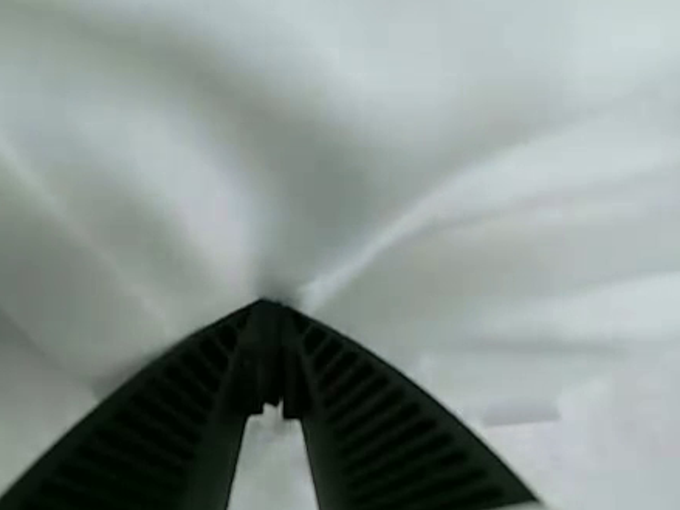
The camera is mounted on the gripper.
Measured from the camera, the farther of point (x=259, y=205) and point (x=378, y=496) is point (x=259, y=205).
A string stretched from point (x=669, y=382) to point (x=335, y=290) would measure 6.7 cm.
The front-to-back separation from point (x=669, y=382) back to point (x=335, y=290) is 2.5 cm.
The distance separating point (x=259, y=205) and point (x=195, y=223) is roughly 1.4 cm.
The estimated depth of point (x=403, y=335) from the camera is 15.8 cm.
